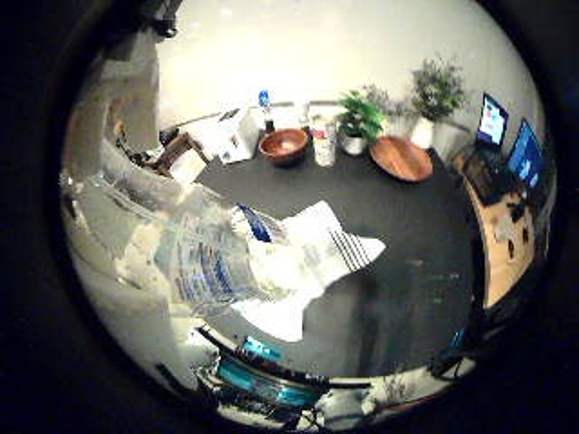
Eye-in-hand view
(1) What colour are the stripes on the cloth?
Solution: The stripes on the cloth are black.
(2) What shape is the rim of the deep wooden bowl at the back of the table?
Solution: Round
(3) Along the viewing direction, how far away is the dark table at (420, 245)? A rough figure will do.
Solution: ~11 in
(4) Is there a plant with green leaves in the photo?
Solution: Yes, there is.
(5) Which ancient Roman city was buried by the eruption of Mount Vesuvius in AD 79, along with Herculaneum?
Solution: Pompeii
